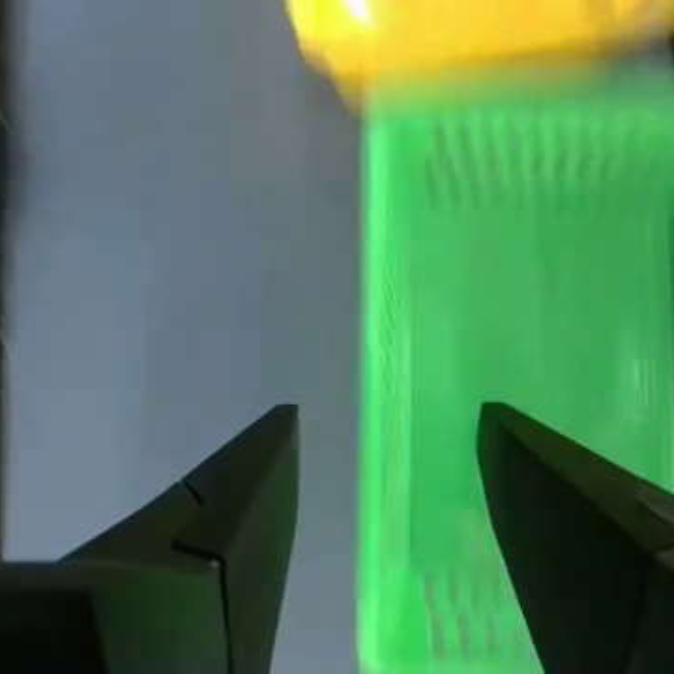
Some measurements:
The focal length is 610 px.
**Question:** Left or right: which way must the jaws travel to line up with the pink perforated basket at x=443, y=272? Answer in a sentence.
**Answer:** I don't see a pink perforated basket.

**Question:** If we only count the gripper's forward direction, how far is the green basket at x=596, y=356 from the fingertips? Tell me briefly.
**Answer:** Close to 9.1 cm.

